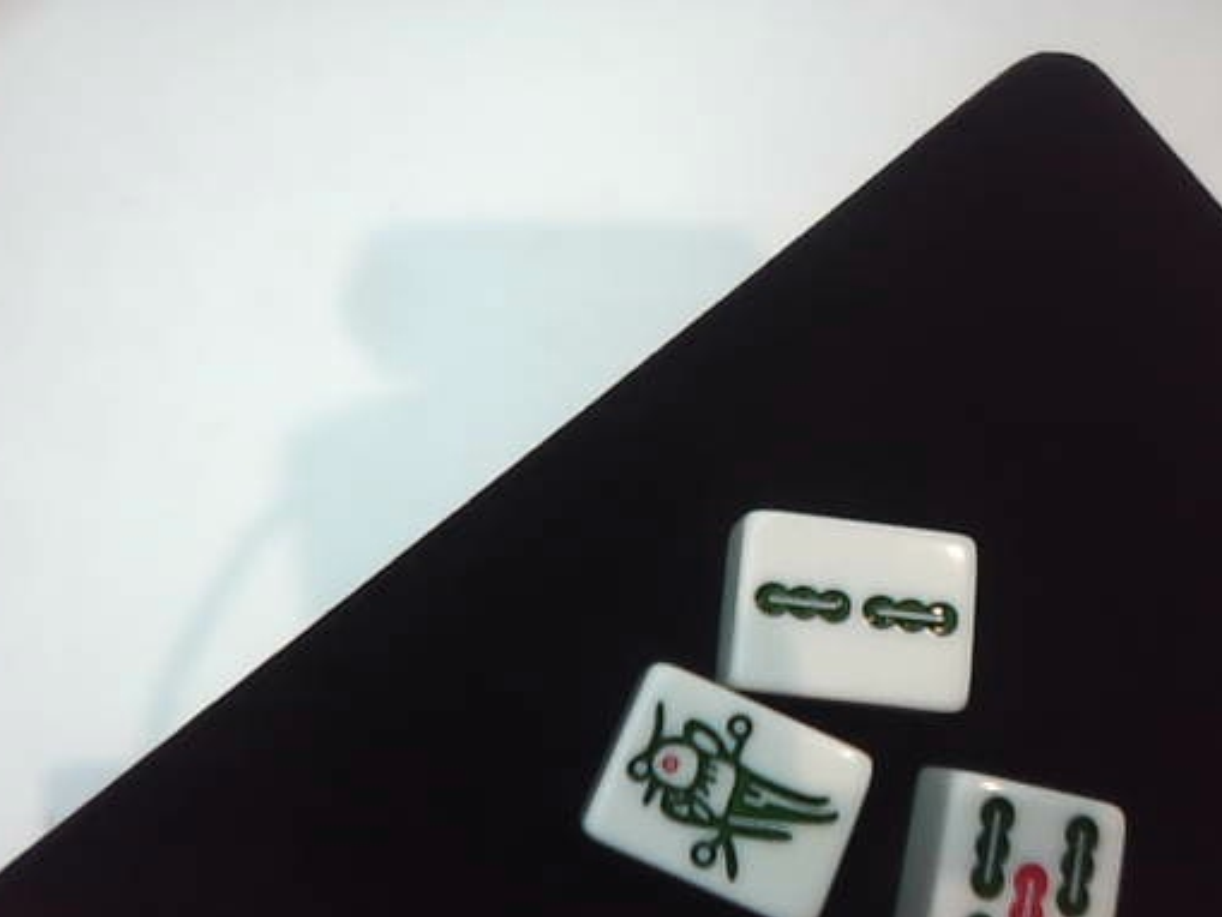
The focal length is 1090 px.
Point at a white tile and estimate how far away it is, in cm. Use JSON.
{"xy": [733, 798], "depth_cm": 18.8}
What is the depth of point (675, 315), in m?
0.228
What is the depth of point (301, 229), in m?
0.224
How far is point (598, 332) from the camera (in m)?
0.226
